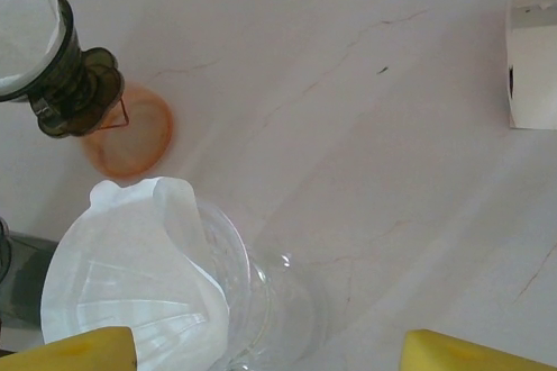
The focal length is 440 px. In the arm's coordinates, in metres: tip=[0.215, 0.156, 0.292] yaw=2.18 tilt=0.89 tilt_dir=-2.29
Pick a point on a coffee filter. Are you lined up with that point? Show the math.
Coffee filter: at (130, 282)
Spot straight below the gripper: (369, 365)
Error right in the picture ≈ -0.098 m
Error up in the picture ≈ 0.036 m
Picture right, in the arm's axes = (cos(yaw), sin(yaw)) = (cos(2.18), sin(2.18)) = (-0.572, 0.820)
Picture up, in the arm's axes = (-sin(yaw), cos(yaw)) = (-0.820, -0.572)
Move = error right × picture right + error up × picture up = -0.098 × (-0.572, 0.820) + 0.036 × (-0.820, -0.572) = (0.027, -0.101) m
Goal = tip + move = (0.215, 0.156) + (0.027, -0.101) = (0.242, 0.055) m
Length of the move = √(0.027² + (-0.101)²) = 0.105 m
Lined up (within 0.02 m)? 0.105 ≥ 0.02, so no
